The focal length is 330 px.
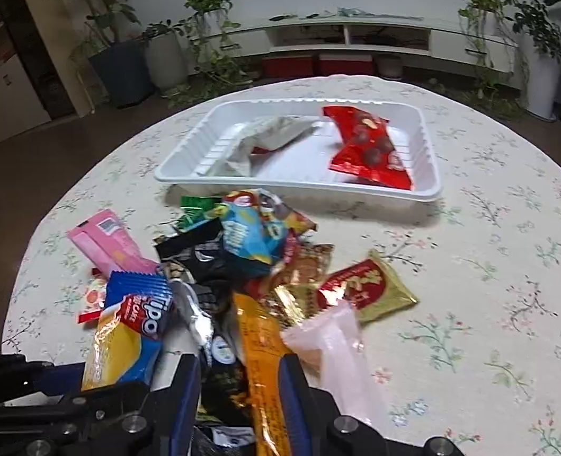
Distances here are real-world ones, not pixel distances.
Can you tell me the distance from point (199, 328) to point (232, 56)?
6.941 ft

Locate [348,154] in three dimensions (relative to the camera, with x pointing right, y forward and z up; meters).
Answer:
(0.062, 0.285, 0.068)

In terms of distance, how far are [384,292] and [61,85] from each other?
3370 millimetres

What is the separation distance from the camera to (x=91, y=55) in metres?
2.158

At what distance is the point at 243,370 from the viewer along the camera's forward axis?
0.507 feet

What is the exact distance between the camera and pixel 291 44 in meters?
1.913

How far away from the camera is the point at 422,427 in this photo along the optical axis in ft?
0.478

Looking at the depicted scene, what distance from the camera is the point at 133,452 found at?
0.057 m

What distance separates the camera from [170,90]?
2207mm

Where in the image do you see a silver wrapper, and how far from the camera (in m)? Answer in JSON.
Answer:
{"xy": [268, 139], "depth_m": 0.348}

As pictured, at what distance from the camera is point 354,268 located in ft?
0.682

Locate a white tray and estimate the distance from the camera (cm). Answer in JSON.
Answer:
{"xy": [429, 147], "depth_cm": 29.6}

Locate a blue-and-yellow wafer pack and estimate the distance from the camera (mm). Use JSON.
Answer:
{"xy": [124, 338], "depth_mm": 170}

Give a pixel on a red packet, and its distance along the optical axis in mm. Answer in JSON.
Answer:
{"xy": [368, 149], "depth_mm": 281}

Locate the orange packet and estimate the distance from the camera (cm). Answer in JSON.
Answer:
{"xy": [270, 406], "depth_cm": 14.1}

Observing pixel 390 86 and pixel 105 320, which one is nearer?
pixel 105 320

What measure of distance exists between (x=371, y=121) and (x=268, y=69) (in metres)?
2.045

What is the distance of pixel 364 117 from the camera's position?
29.3 centimetres

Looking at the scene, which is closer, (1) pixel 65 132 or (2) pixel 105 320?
(2) pixel 105 320

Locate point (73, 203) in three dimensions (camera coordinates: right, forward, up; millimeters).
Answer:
(-279, 380, 44)

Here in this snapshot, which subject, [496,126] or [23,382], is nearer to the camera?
[23,382]

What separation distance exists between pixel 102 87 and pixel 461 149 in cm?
310.2

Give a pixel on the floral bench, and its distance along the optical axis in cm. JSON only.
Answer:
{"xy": [501, 285], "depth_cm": 20.9}
